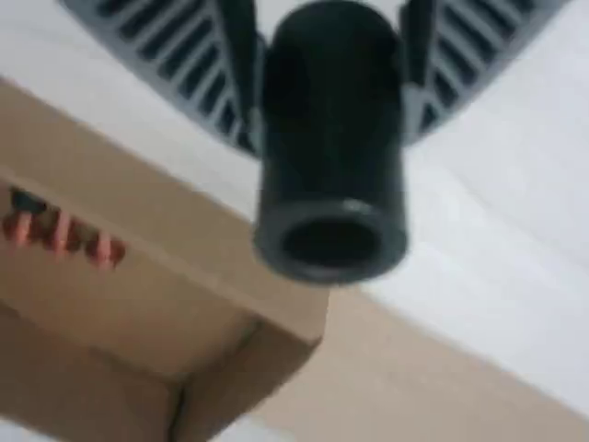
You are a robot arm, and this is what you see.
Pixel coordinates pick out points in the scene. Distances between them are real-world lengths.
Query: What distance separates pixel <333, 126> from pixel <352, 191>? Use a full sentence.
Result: The real-world distance between pixel <333, 126> and pixel <352, 191> is approximately 1.5 centimeters.
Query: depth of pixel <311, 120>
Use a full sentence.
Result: Pixel <311, 120> lies at roughly 9.0 centimeters from the camera.
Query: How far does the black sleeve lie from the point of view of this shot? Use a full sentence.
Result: From the viewpoint of this photo, the black sleeve is 8.5 centimeters away.
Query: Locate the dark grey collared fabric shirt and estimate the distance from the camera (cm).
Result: I can't find the dark grey collared fabric shirt in this picture.
